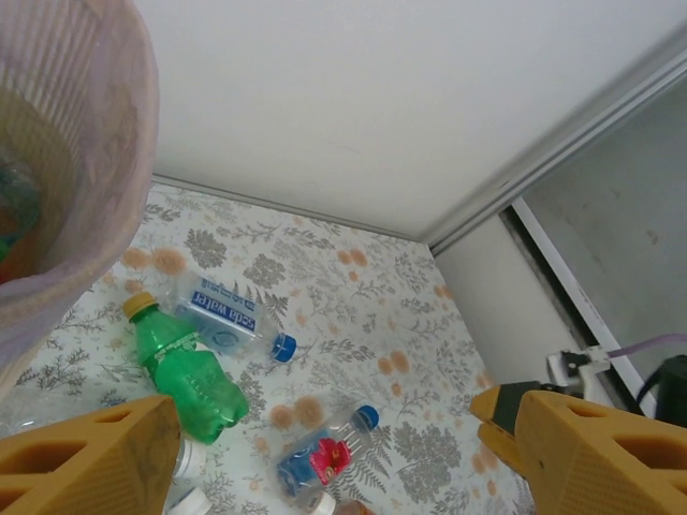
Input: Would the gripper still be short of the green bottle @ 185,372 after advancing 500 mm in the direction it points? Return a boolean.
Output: False
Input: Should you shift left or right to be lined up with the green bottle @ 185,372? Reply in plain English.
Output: Left, that's it.
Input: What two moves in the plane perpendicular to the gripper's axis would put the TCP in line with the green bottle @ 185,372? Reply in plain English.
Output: The gripper should go 148 mm left and 194 mm down.
